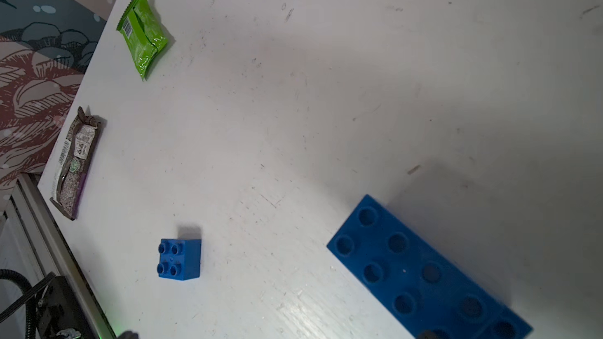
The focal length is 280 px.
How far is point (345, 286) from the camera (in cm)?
18.6
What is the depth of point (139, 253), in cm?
29.2
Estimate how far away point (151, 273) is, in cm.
28.0
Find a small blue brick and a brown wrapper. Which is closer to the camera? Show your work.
Small blue brick: pixel (179, 259), depth ≈ 23.8 cm
Brown wrapper: pixel (76, 162), depth ≈ 34.6 cm
Compare the depths: 23.8 < 34.6
Answer: small blue brick
